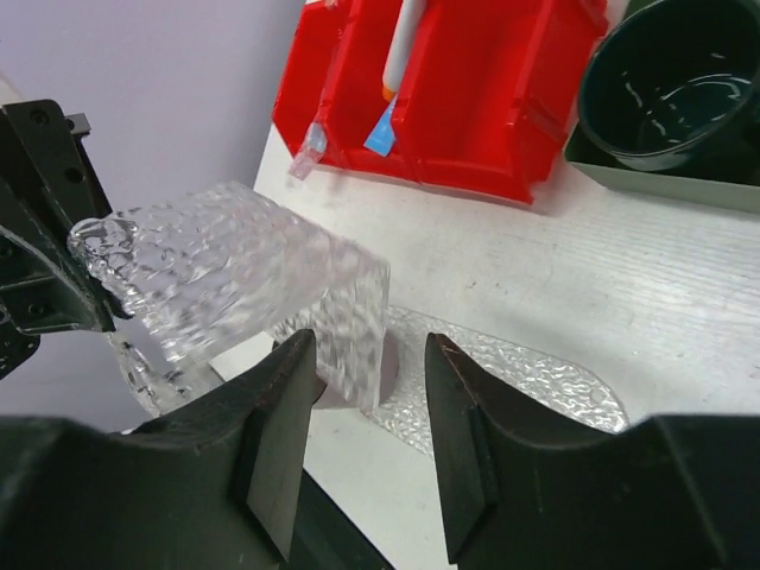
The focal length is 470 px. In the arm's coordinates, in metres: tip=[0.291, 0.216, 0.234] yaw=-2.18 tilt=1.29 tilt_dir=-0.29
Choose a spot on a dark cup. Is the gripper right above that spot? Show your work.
Dark cup: pixel (669, 100)
Spot straight below the gripper: (633, 379)
Offset right in the image ≈ 0.053 m
Offset up in the image ≈ 0.176 m
Image right, in the arm's axes = (cos(yaw), sin(yaw)) = (cos(-2.18), sin(-2.18)) = (-0.572, -0.820)
Image up, in the arm's axes = (-sin(yaw), cos(yaw)) = (0.820, -0.572)
Move = offset right × image right + offset up × image up = 0.053 × (-0.572, -0.820) + 0.176 × (0.820, -0.572) = (0.114, -0.144) m
Goal = tip + move = (0.291, 0.216) + (0.114, -0.144) = (0.405, 0.072) m
Length of the move = √(0.114² + (-0.144)²) = 0.184 m
Lined up (within 0.02 m)? 0.184 ≥ 0.02, so no
